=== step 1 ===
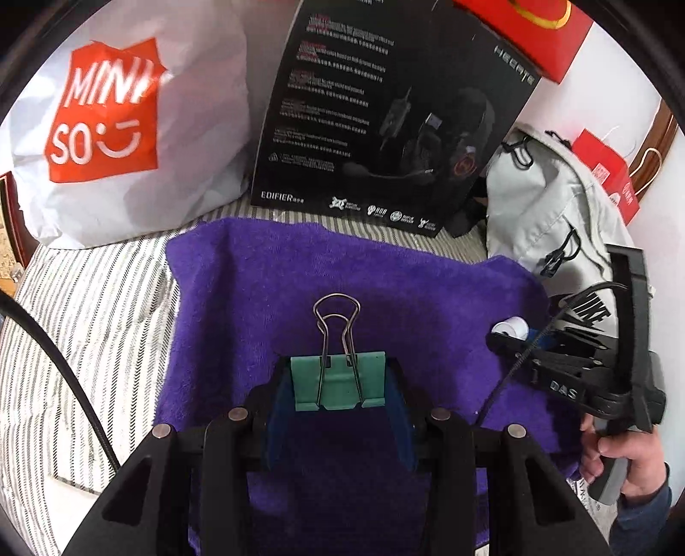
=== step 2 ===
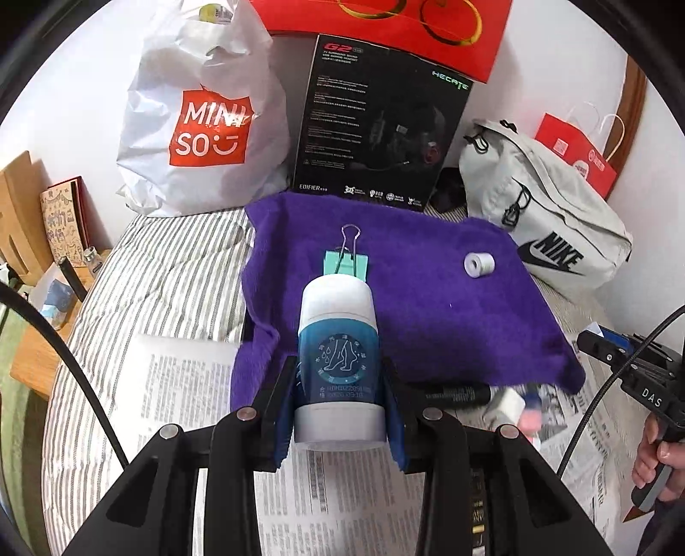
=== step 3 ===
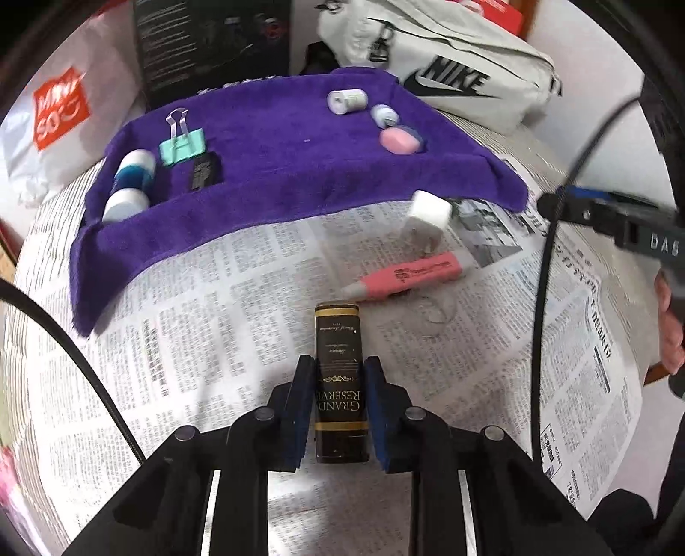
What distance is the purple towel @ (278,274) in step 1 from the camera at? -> Approximately 6.7 inches
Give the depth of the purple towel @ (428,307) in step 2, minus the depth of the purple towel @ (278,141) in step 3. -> 1.8 inches
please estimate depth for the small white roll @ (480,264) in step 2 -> Approximately 11.2 inches
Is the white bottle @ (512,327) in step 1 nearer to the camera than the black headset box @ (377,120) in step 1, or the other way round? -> The black headset box
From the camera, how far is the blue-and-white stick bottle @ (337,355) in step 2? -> Approximately 3.7 inches
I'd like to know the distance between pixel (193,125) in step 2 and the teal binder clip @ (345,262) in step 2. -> Approximately 8.4 inches
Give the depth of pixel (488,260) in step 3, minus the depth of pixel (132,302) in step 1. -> 1.4 inches
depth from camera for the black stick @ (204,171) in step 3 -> Approximately 6.6 inches
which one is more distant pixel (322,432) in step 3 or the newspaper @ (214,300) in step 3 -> The newspaper @ (214,300) in step 3
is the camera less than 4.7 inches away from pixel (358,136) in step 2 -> Nope
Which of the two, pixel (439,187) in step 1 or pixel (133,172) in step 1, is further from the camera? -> Pixel (439,187) in step 1
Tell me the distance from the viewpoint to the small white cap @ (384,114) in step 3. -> Approximately 8.5 inches
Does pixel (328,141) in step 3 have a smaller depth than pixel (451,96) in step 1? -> Nope
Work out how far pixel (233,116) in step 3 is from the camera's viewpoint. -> Approximately 8.8 inches
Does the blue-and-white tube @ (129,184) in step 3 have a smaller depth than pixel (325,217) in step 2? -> Yep
